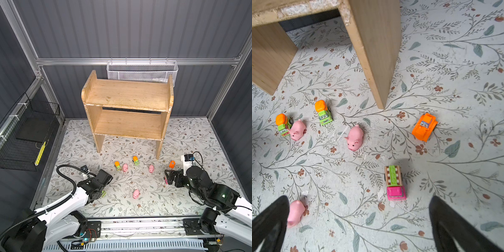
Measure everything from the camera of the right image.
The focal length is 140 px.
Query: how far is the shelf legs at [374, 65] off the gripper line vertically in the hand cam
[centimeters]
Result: up 6.3 cm
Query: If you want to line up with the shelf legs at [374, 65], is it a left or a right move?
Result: right
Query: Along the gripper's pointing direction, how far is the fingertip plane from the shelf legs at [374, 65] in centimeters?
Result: 17.7 cm
